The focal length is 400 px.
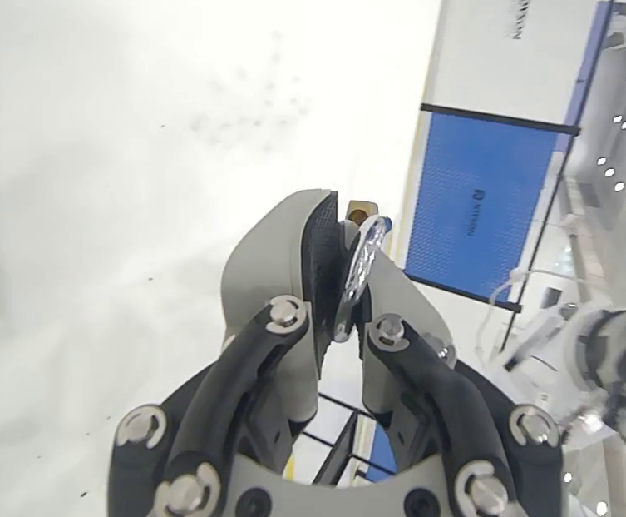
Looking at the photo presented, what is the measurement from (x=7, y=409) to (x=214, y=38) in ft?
0.613

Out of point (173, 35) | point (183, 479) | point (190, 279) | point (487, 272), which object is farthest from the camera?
point (487, 272)

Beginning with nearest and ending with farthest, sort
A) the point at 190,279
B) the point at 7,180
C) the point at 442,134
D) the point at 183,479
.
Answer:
the point at 183,479 → the point at 7,180 → the point at 190,279 → the point at 442,134

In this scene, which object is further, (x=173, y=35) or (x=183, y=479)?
(x=173, y=35)

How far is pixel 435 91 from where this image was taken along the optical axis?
2943 mm

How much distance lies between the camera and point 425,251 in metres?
3.722

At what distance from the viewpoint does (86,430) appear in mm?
215

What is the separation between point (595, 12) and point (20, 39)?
3.190m

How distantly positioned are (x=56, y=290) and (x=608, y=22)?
3.235 meters

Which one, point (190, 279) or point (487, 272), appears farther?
point (487, 272)

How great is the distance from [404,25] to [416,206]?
320.2 cm

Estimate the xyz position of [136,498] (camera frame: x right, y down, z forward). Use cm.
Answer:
(-3.0, 4.1, 7.1)

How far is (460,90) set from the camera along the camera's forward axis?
9.346 feet

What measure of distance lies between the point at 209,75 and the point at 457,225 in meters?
3.497

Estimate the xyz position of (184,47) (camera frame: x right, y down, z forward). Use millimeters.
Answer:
(-59, -96, 179)

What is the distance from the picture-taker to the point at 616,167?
7.741 m

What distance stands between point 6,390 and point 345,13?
313mm

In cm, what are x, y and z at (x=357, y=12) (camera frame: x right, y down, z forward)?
(3.7, -20.5, 31.5)

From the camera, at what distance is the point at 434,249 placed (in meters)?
3.666

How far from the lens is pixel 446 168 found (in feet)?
10.540

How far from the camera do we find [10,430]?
173 millimetres

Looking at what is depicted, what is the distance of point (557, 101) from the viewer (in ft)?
8.459

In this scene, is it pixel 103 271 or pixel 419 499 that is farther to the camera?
pixel 103 271
